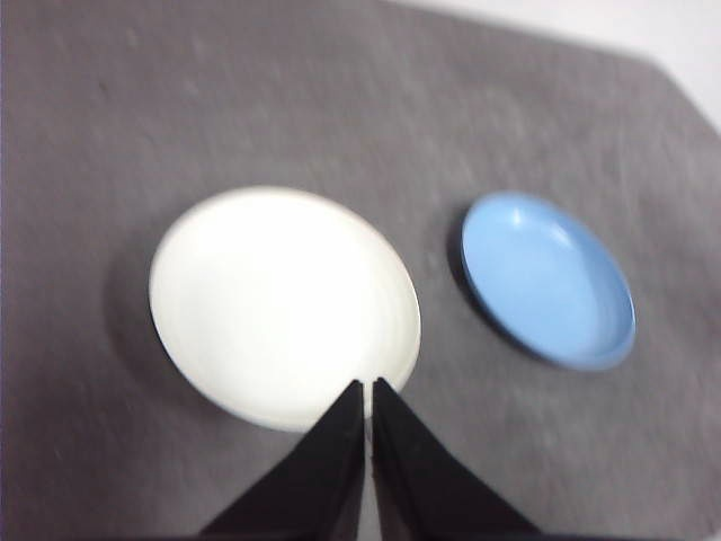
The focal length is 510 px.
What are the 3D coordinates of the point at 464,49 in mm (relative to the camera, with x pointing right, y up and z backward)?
(137, 319, -738)

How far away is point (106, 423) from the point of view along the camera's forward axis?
305 millimetres

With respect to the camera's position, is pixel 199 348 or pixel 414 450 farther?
pixel 199 348

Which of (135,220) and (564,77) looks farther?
(564,77)

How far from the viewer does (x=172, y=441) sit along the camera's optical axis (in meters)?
0.314

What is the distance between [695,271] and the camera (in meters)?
0.661

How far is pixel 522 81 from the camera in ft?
2.476

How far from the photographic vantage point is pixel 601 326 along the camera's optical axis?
1.698ft

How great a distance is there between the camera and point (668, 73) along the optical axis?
1.022m

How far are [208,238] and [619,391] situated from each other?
1.302 ft

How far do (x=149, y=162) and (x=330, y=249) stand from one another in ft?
0.534

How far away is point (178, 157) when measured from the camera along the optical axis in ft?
1.420

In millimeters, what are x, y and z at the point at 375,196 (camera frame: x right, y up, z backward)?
(7, 73, -502)

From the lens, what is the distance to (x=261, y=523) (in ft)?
0.226

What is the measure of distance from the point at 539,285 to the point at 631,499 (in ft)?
0.667

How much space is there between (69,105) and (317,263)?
23.7cm

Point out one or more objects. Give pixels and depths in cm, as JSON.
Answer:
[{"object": "white plate", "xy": [284, 306], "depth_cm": 39.5}]
